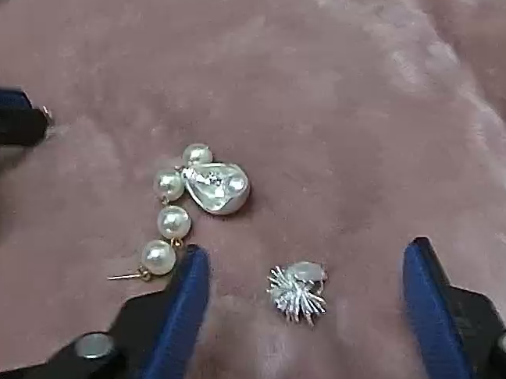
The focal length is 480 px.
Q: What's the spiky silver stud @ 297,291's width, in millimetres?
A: 16 millimetres.
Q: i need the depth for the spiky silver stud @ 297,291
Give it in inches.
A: 6 inches.
